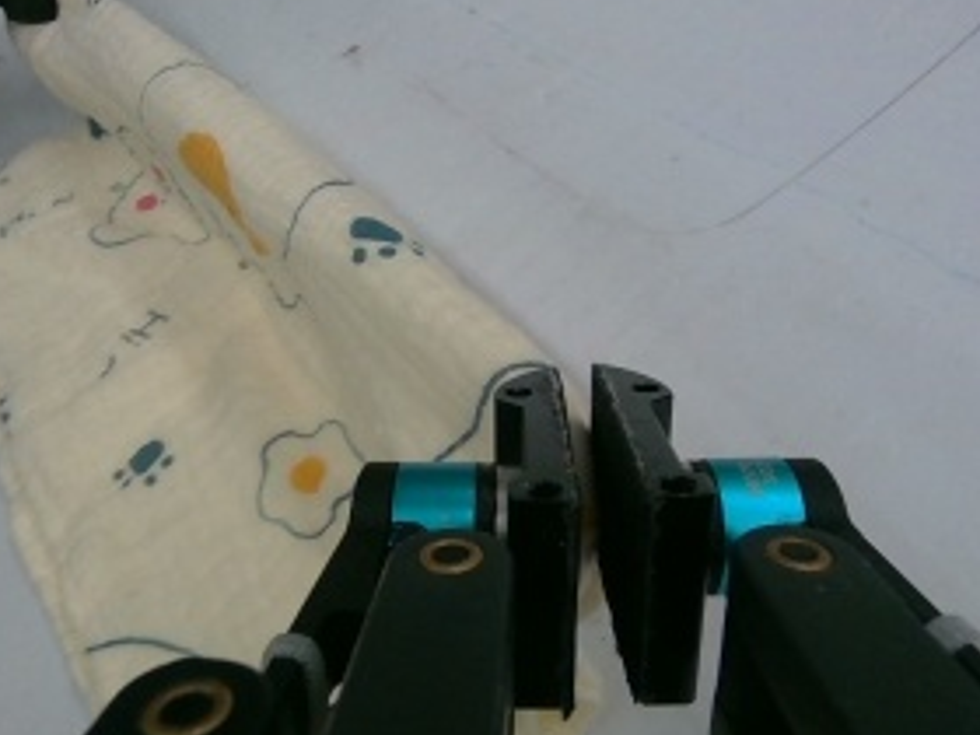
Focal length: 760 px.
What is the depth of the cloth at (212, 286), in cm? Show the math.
Physical span ~ 12.4 cm
Endpoints: (11, 500), (328, 164)
Span in pixels = sqrt((328 - 11)**2 + (500 - 164)**2) = 462 px
Distance = focal length * physical span / span in pixels = 760 * 12.4 / 462 = 20.4 cm
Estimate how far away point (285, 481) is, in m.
0.179
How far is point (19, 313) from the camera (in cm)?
24.1
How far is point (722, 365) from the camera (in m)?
0.164
